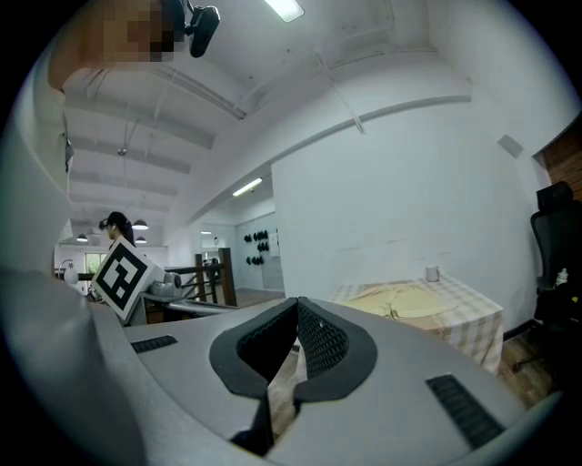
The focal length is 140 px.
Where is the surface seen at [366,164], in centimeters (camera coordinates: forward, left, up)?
(96.4, -55.5, 53.5)

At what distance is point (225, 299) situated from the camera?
1957 mm

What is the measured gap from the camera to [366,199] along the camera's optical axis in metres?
0.963

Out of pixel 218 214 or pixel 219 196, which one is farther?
pixel 218 214

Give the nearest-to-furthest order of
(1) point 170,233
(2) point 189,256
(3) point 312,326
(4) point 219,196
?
(3) point 312,326, (4) point 219,196, (2) point 189,256, (1) point 170,233

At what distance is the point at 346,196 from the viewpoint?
104.6cm

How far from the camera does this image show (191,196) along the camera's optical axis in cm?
294.1

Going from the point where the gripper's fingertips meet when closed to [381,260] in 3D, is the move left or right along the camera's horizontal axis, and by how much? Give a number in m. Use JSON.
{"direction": "right", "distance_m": 0.611}

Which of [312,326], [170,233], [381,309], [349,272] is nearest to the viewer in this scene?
[312,326]

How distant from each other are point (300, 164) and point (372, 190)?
2.425 ft

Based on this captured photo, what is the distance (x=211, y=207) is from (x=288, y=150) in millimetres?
2054

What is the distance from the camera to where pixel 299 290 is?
1227 millimetres

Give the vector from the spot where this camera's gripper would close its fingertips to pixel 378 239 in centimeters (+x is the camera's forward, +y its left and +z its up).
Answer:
(80.0, -59.5, -0.7)

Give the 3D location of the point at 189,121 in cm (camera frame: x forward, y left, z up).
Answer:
(180.4, 206.3, 211.2)

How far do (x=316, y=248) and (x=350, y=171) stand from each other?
27.54 inches

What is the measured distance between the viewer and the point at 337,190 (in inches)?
42.87

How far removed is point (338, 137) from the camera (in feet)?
3.583

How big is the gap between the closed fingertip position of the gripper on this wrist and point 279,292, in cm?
419.9

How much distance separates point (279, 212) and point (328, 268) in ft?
2.423

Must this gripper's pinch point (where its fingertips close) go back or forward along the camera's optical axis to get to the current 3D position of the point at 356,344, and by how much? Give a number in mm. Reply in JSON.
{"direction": "back", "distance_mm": 54}

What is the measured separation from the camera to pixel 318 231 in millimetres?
1162

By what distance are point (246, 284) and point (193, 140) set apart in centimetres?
460.7

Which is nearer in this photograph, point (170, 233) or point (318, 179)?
point (318, 179)

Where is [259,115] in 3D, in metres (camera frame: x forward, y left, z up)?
(1.689, 0.572, 1.774)

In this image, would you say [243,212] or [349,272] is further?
[243,212]

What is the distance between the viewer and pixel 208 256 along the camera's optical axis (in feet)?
13.479

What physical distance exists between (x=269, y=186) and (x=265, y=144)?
228.2cm
